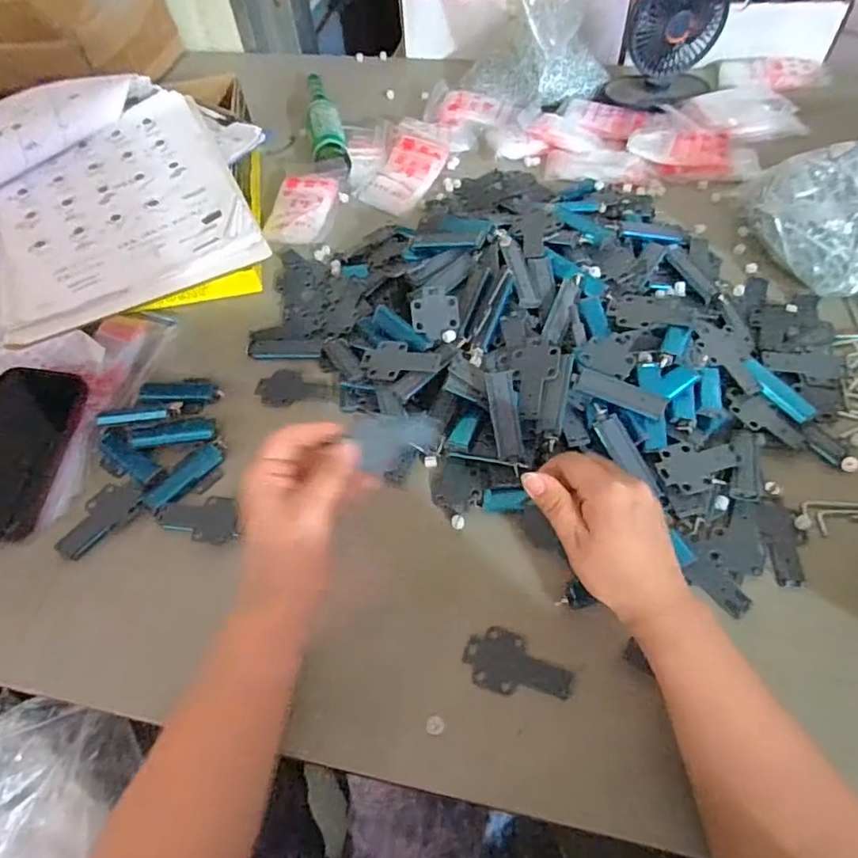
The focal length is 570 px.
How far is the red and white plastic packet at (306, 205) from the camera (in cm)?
72.7
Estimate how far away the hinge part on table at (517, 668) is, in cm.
41.7
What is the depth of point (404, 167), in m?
0.745
